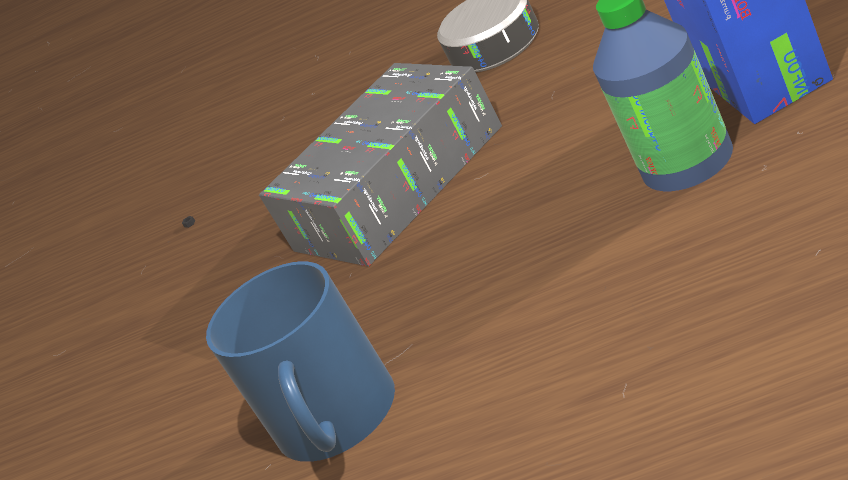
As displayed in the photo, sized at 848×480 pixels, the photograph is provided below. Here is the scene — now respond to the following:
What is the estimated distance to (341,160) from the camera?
45.96 inches

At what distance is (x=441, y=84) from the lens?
1.193m

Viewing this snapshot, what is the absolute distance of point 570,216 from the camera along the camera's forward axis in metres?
1.082

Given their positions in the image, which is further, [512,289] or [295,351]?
[512,289]

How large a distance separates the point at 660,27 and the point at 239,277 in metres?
0.410

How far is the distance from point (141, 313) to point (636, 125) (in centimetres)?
45.5

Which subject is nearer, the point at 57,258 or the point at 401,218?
the point at 401,218

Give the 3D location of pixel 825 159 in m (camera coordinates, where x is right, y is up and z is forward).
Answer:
(0.264, 0.053, 1.003)

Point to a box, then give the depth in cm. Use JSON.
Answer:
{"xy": [381, 162], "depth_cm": 114.3}

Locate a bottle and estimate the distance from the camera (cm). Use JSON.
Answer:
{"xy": [659, 97], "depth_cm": 100.6}

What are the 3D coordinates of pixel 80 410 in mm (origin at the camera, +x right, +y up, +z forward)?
(-263, -131, 1169)

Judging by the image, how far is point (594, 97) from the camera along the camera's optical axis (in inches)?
47.15

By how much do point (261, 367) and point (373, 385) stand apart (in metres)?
0.081

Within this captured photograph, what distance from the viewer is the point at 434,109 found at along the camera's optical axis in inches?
46.20

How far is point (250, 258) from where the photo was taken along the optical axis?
1238 mm

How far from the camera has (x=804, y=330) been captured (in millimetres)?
884

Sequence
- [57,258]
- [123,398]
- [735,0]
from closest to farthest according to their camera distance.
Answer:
[735,0]
[123,398]
[57,258]

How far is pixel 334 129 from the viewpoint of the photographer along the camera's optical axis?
1214 mm

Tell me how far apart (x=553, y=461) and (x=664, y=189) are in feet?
0.816
